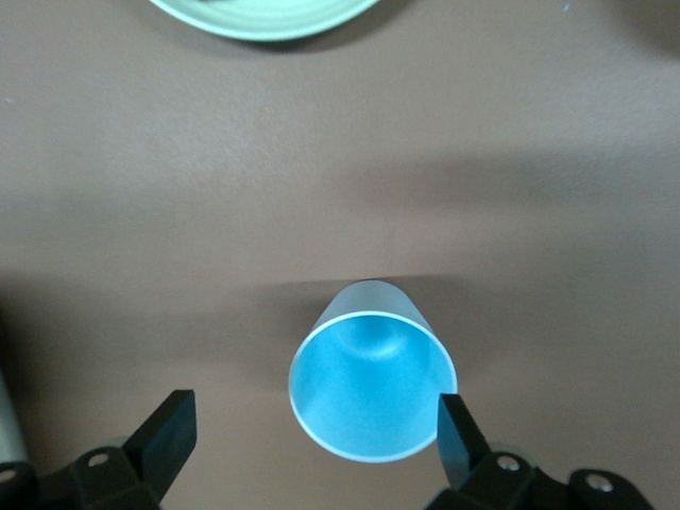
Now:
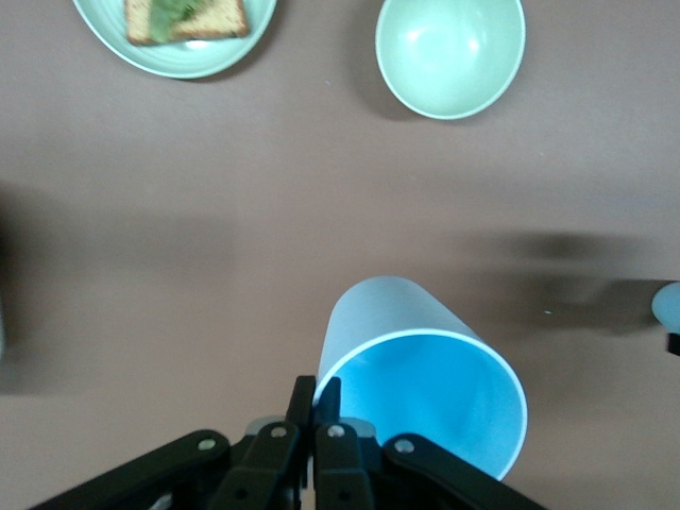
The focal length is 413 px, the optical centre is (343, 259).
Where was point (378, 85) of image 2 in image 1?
out of view
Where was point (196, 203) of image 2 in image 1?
[324, 268]
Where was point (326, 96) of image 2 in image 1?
[560, 35]
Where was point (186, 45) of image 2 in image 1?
out of view
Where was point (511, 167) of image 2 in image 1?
out of view
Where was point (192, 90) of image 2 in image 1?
[306, 68]
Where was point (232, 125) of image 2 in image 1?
[381, 121]
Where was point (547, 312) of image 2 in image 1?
out of view
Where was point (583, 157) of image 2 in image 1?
out of view
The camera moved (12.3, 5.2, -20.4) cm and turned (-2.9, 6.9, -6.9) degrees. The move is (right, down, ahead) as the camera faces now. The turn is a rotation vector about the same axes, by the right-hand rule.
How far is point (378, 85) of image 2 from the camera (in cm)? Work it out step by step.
In image 1: out of view, so can't triangulate
Depth by eye ~ 43.0 cm
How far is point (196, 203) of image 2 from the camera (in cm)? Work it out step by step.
In image 1: (324, 268)
Lens distortion: small
Corrected for the turn = (324, 268) rotated by (2.9, -6.9, 6.9) degrees = (274, 242)
Disparity in x = 274 - 196 = 78 px
Pixels from centre = 274 - 343 = -69 px
Depth = (focal length * move right - pixels from centre * move ahead) / disparity = (413 * 12.3 - (-69) * (-20.4)) / 78 = (5079.9 - 1407.6) / 78 = 3672.3 / 78 = 47.1 cm
